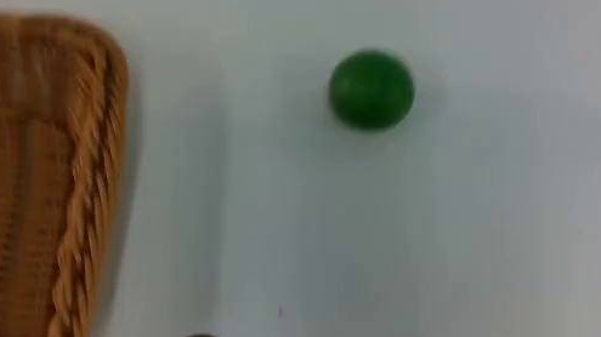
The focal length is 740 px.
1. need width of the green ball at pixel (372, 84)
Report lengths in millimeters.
43 mm or so.
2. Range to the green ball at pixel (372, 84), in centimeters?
37.7 cm from the camera.
